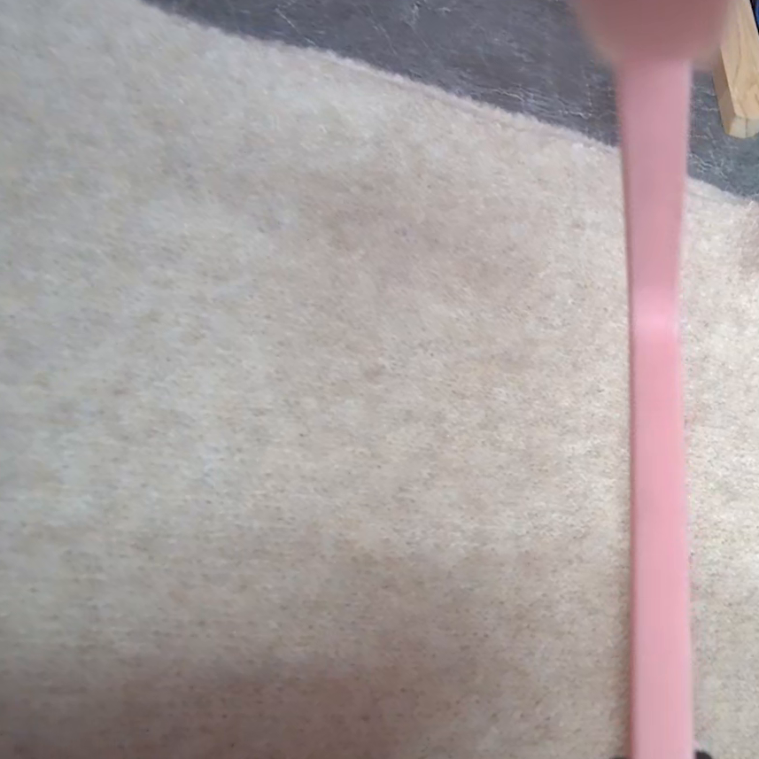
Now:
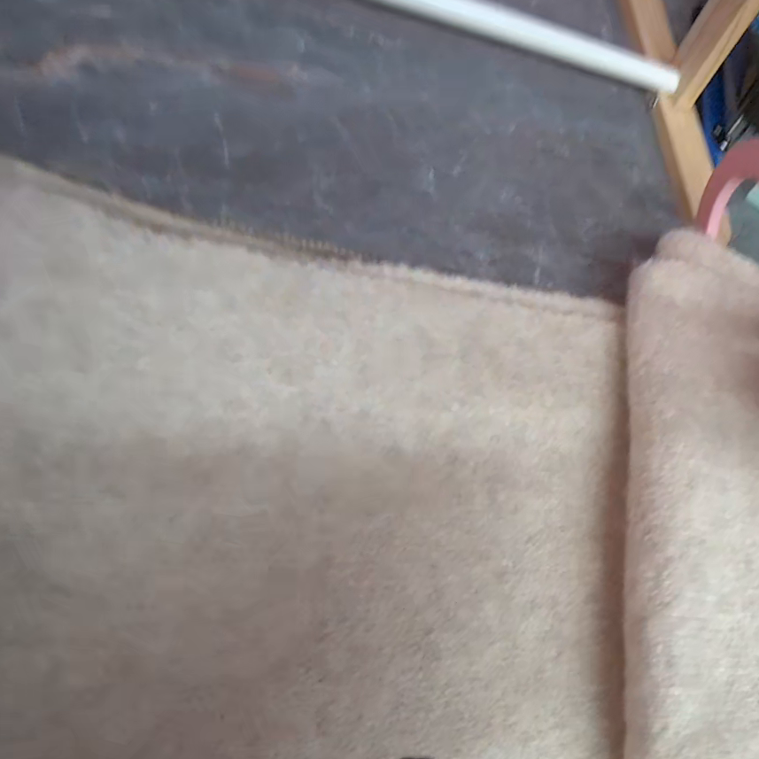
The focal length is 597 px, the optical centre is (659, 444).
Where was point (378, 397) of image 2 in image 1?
[264, 165]
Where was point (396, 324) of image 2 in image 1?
[304, 99]
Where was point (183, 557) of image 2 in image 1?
out of view
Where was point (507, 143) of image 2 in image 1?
out of view
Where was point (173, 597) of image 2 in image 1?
out of view
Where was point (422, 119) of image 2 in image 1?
out of view
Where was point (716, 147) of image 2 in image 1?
out of view
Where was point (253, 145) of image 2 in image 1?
out of view
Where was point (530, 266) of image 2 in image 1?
[516, 109]
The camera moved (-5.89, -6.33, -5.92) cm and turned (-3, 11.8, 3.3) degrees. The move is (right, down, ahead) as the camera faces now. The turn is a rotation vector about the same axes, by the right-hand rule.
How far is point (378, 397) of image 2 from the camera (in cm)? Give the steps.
Same point in image 1: (264, 165)
Lens distortion: small, but non-square pixels can throw off triangulation
Estimated depth ≈ 20.4 cm
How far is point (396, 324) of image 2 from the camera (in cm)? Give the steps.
Same point in image 1: (304, 99)
Lens distortion: small, but non-square pixels can throw off triangulation
Estimated depth ≈ 21.5 cm
